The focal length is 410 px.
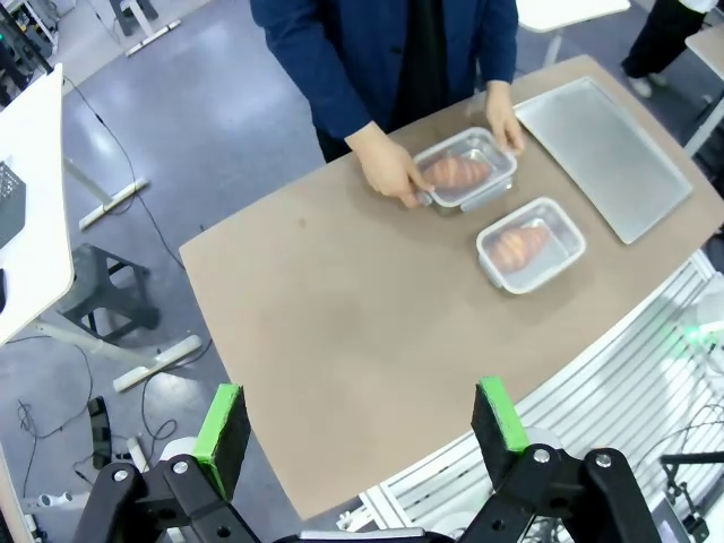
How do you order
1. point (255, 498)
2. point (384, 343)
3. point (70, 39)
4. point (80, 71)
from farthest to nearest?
1. point (70, 39)
2. point (80, 71)
3. point (255, 498)
4. point (384, 343)

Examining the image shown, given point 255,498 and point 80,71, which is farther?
point 80,71

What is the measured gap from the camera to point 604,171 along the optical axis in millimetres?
788

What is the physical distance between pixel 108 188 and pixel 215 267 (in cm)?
176.4

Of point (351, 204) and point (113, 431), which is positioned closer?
point (351, 204)

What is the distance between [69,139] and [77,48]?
1507 millimetres

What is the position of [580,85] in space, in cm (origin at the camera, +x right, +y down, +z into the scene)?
(57.2, -50.2, 88.4)

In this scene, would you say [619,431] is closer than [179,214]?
Yes

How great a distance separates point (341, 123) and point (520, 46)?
2098 mm

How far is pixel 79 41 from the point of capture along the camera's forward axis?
112.17 inches

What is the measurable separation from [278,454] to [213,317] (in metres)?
0.29

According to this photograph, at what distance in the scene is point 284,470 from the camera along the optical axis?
2.121 feet

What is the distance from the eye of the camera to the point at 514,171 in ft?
2.45

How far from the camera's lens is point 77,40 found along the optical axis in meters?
2.87

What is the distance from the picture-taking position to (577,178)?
0.79 meters

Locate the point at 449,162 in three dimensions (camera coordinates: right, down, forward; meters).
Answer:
(0.177, -0.232, 0.792)

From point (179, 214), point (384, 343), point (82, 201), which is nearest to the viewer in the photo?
point (384, 343)

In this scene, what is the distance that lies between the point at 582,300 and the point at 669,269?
0.792ft

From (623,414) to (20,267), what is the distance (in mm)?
1565

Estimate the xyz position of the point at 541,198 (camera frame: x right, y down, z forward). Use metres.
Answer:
(0.335, -0.148, 0.708)

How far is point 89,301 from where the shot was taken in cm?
131.9

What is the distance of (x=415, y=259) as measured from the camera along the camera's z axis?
757 millimetres

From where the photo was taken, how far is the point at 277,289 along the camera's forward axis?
75.5 centimetres
